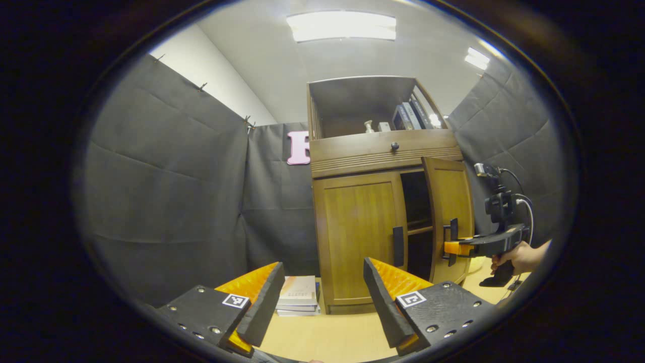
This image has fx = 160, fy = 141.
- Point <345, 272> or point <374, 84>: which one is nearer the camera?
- Point <345, 272>, by the look of it.
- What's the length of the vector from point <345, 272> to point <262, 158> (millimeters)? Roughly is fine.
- That's roughly 1139 millimetres.
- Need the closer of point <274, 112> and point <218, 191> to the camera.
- point <218, 191>
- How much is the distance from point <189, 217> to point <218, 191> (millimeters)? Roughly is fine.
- Estimated: 294 millimetres.
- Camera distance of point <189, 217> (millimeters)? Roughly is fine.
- 627 millimetres or so.
